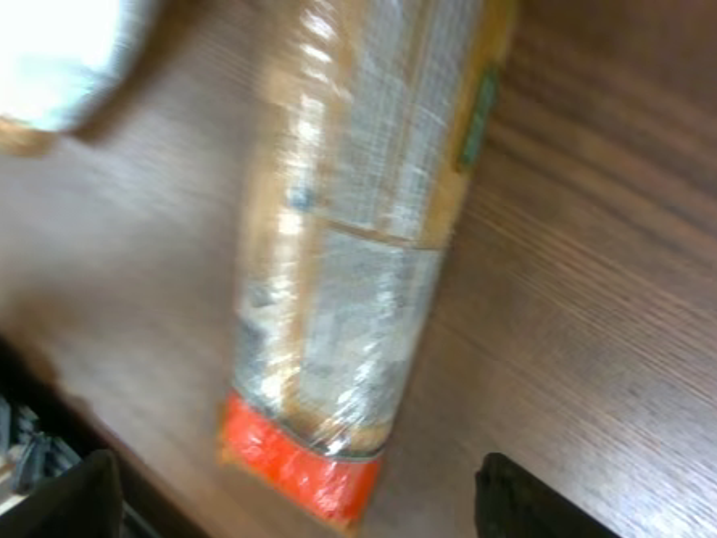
### What two moves in the plane at right angles to the fingers would put the TCP in line with the packet at 348,274?
1.8 cm to the right, then 0.2 cm up

### How far away along the pointing direction is the packet at 348,274 from the gripper fingertips?
about 9.1 cm

